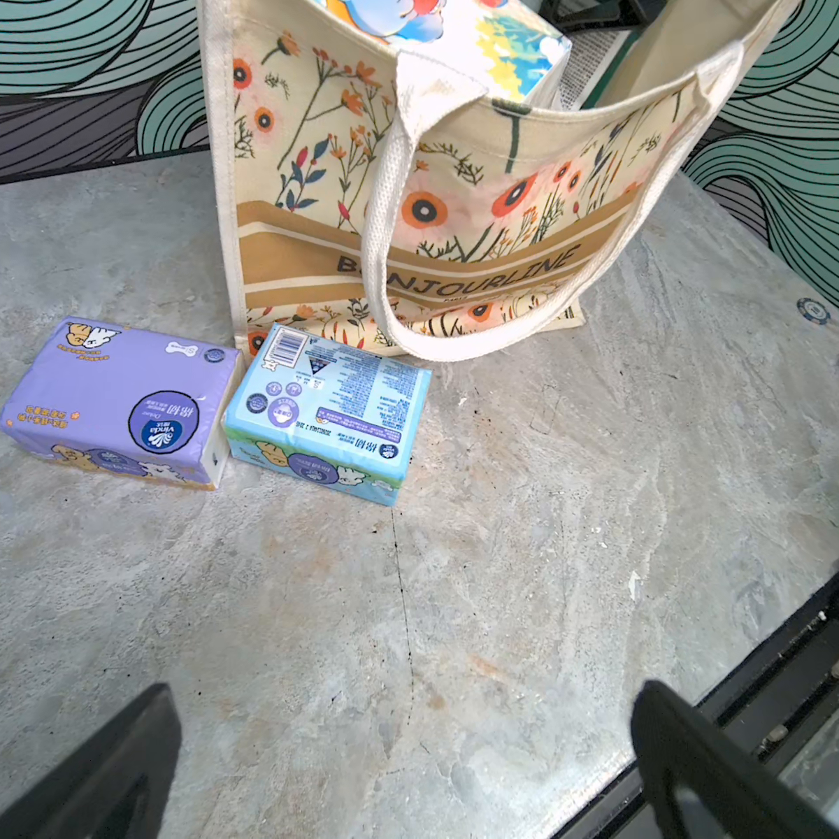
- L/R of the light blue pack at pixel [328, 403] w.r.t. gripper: left
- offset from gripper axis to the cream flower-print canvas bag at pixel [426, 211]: right by 0.013 meters, then up by 0.069 meters
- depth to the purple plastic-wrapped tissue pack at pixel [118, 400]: 0.333 meters
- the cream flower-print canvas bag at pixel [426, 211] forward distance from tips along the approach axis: 0.256 meters
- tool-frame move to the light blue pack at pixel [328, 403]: left by 0.058 meters, then down by 0.057 meters, then forward by 0.262 meters
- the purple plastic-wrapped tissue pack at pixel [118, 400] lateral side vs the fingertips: left
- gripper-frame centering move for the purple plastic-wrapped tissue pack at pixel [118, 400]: left by 0.203 meters, then down by 0.046 meters
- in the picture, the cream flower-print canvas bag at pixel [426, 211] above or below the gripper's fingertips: above
